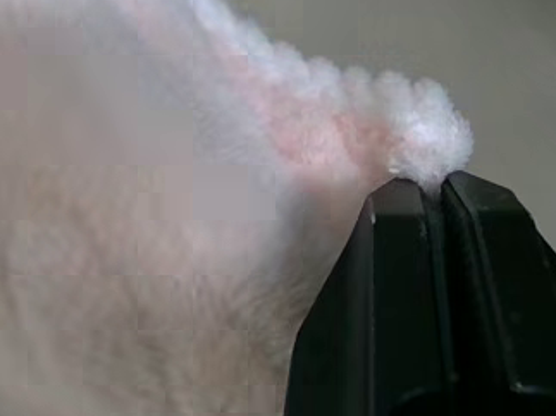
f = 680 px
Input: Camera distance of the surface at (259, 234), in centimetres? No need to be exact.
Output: About 9 cm from the camera.
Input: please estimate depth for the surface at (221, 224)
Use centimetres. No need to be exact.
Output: About 9 cm from the camera.
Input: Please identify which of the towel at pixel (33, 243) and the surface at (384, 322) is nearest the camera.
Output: The surface at (384, 322), I think.
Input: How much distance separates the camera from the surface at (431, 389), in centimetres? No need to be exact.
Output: Looks like 6 cm.
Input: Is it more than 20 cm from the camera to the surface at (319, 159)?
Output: no
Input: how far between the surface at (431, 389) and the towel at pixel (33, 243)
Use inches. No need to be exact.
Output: 2 in or so.
